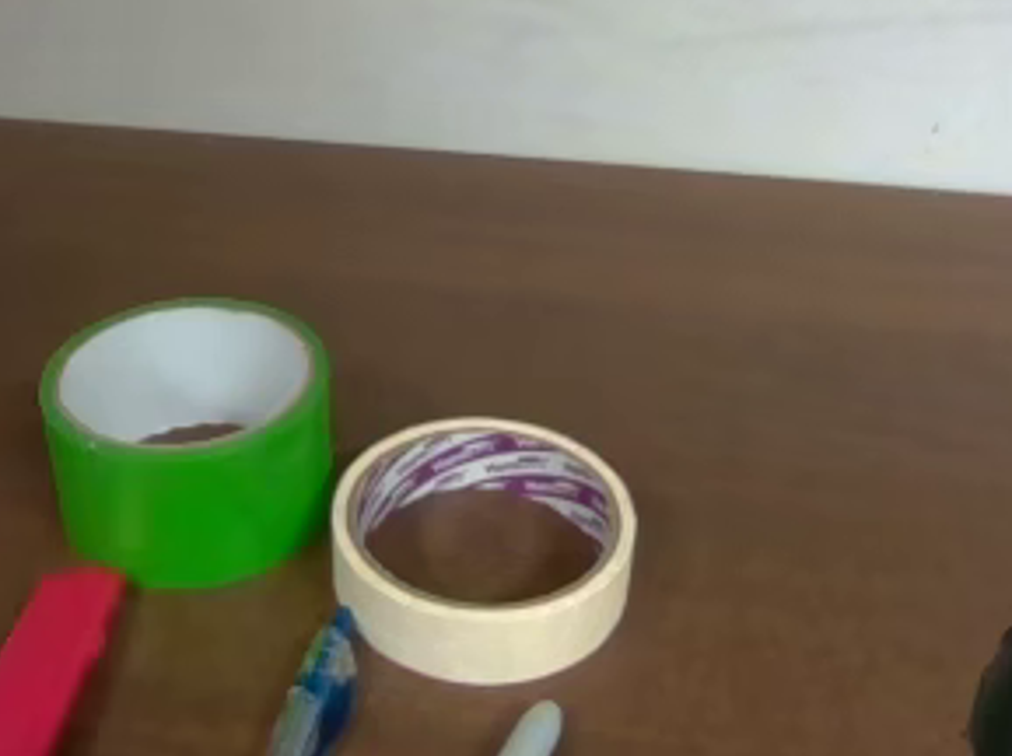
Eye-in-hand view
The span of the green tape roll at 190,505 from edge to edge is 0.081 metres.
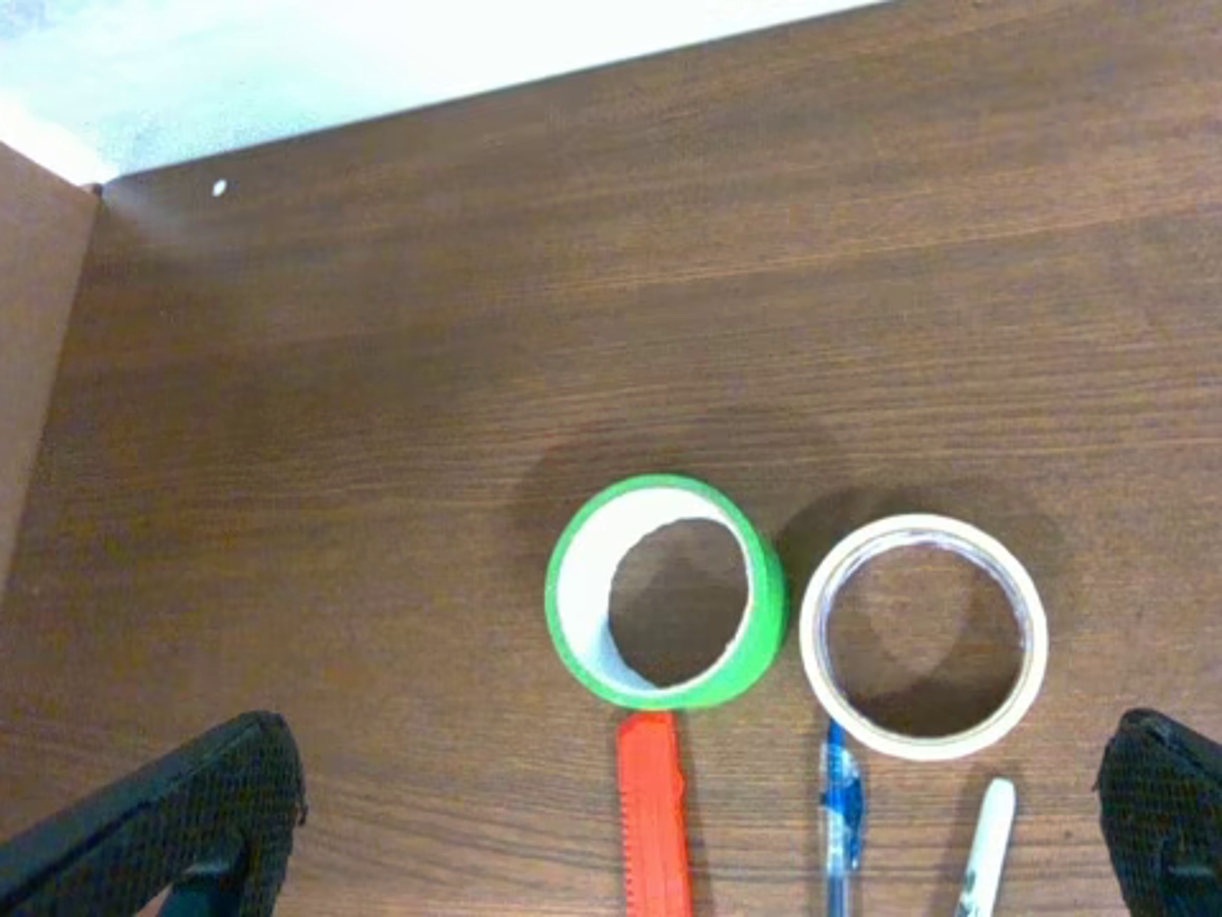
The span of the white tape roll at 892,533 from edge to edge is 0.091 metres.
